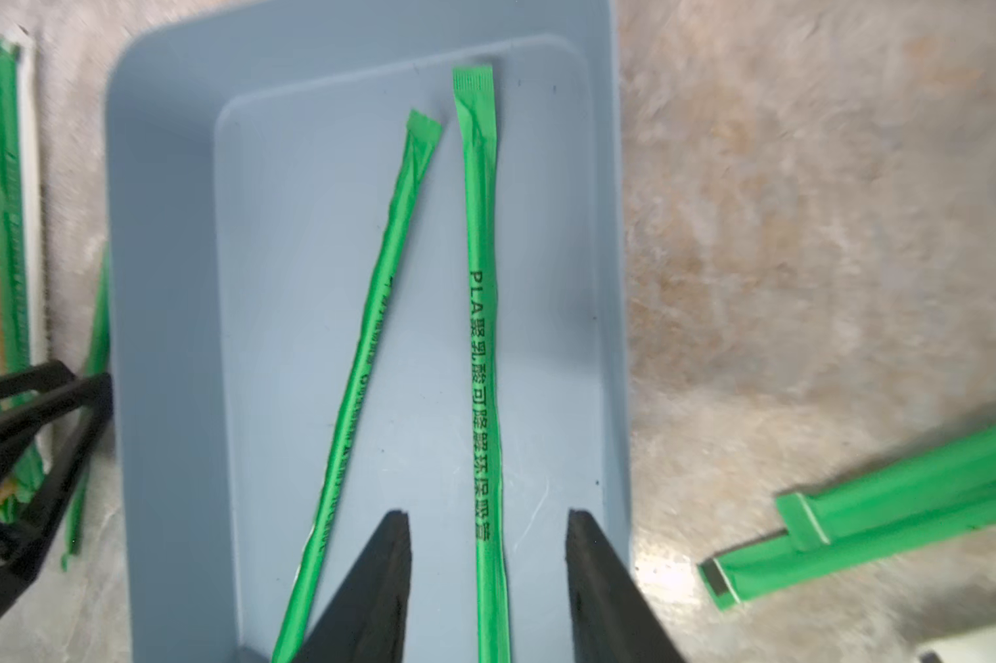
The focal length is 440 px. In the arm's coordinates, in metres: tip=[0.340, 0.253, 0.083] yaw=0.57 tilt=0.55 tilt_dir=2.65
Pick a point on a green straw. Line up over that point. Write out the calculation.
Green straw: at (421, 128)
Where the gripper would land: (555, 438)
Offset right in the image ≈ -0.049 m
Offset up in the image ≈ 0.105 m
Image right, in the arm's axes = (cos(yaw), sin(yaw)) = (cos(0.57), sin(0.57)) = (0.842, 0.540)
Image up, in the arm's axes = (-sin(yaw), cos(yaw)) = (-0.540, 0.842)
Move = offset right × image right + offset up × image up = -0.049 × (0.842, 0.540) + 0.105 × (-0.540, 0.842) = (-0.098, 0.062) m
New position = tip + move = (0.340, 0.253) + (-0.098, 0.062) = (0.242, 0.315) m
Distance to move = √((-0.098)² + 0.062²) = 0.116 m
Lined up to begin with (within 0.02 m)? 0.116 ≥ 0.02, so no
